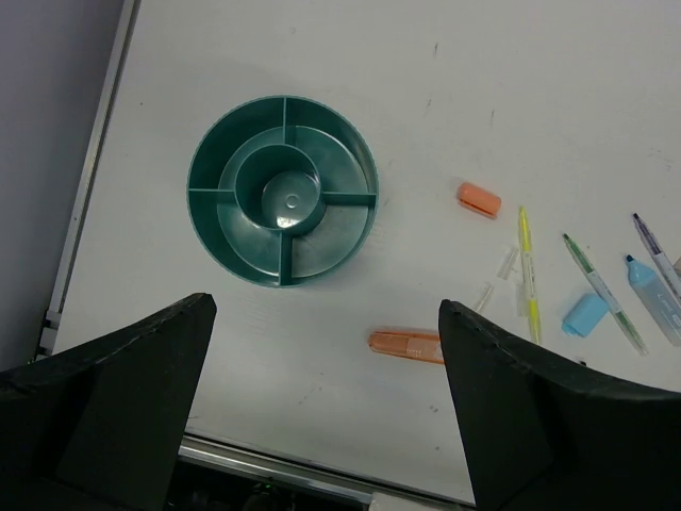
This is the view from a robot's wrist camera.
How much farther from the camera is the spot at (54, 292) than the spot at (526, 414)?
35.5 centimetres.
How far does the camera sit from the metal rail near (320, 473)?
42.1 centimetres.
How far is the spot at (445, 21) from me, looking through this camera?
41.2 centimetres.
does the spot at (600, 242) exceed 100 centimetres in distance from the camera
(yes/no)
No.
